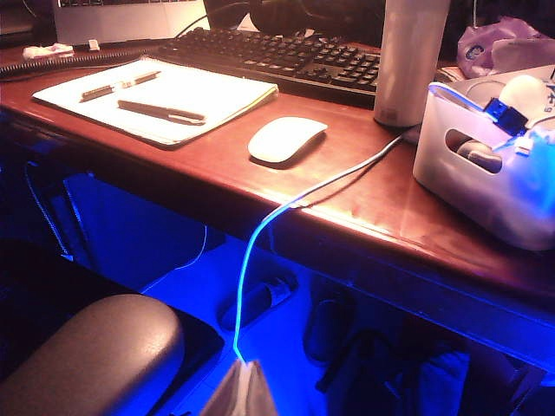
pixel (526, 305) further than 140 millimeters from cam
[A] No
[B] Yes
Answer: B
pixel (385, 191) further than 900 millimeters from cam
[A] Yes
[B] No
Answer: B
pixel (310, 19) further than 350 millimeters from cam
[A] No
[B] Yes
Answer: B
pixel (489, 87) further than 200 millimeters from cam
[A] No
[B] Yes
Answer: B
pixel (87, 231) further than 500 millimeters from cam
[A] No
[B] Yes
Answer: B
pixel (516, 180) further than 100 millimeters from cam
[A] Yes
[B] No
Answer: A
